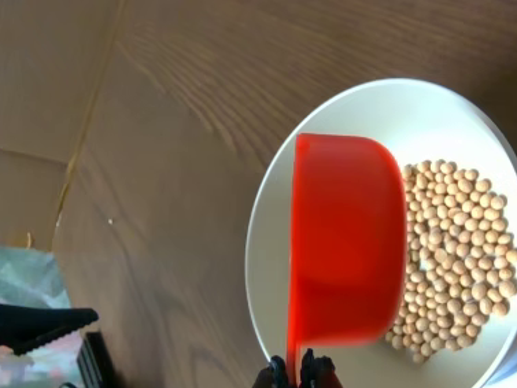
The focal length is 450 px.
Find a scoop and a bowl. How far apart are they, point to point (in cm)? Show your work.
Scoop: pixel (347, 191), depth: about 9.9 cm
Bowl: pixel (405, 113), depth: about 23.0 cm
Difference across the image: about 7.4 cm
Depth difference = 23.0 - 9.9 = 13.1 cm
Distance = sqrt(difference across the image^2 + depth difference^2) = sqrt(7.4^2 + 13.1^2) = 15.0 cm
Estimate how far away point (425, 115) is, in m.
0.223
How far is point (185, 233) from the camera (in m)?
0.536
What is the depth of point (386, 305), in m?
0.099
